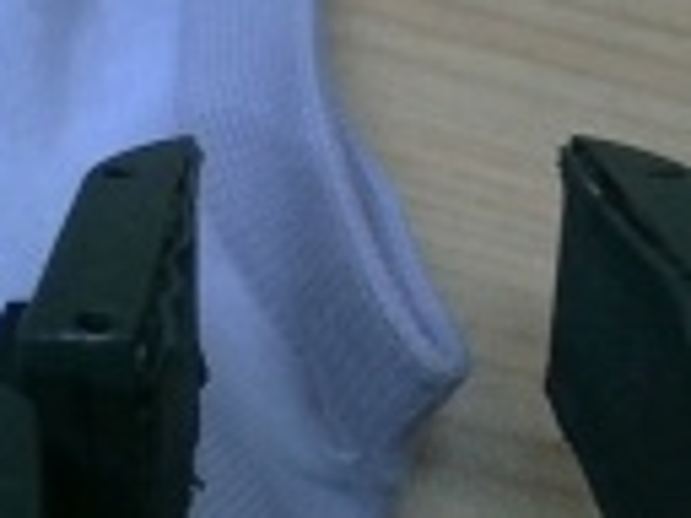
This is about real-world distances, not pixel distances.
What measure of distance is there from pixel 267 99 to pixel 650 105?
0.142 ft

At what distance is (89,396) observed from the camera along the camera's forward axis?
2.77 inches

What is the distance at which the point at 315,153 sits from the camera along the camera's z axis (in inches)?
4.77

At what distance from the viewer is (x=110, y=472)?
72 millimetres

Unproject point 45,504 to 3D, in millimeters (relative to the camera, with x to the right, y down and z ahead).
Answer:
(-17, 14, 66)

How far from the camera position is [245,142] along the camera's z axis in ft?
0.406

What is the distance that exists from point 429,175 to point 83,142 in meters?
0.038

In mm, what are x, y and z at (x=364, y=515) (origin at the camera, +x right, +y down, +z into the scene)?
(2, 24, 116)

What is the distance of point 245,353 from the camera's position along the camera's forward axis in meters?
0.119

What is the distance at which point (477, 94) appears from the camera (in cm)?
13.3

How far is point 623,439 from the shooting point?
87mm

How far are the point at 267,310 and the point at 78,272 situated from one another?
45mm

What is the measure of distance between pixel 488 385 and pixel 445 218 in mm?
19

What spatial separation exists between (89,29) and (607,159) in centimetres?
6.5

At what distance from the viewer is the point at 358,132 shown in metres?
0.132

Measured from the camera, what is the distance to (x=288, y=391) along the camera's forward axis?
119mm

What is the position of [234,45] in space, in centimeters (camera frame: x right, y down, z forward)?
(-1.2, -2.4, 12.8)
